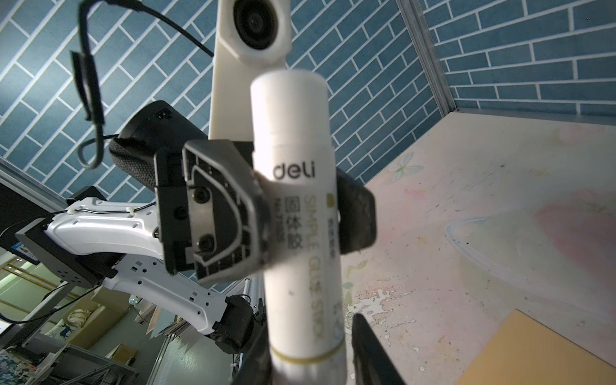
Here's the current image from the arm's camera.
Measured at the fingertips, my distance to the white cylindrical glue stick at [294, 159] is 0.070 m.
